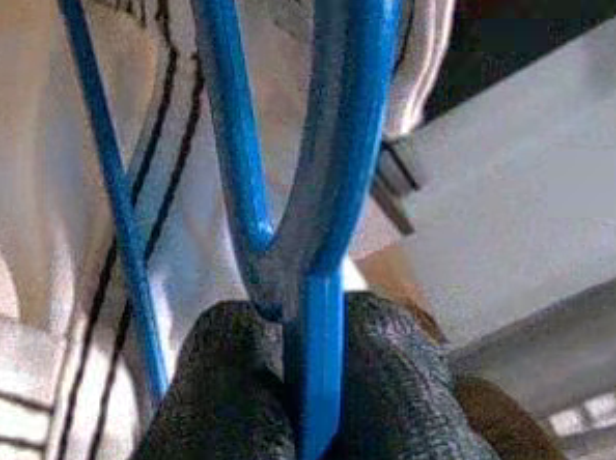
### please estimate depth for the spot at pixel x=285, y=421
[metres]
0.071 m

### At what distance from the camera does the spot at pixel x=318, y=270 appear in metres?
0.068 m

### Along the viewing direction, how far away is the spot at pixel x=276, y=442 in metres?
0.067 m

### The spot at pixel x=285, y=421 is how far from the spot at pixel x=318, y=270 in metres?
0.013 m

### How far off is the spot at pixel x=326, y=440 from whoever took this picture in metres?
0.072 m

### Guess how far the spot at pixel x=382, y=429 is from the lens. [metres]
0.069 m

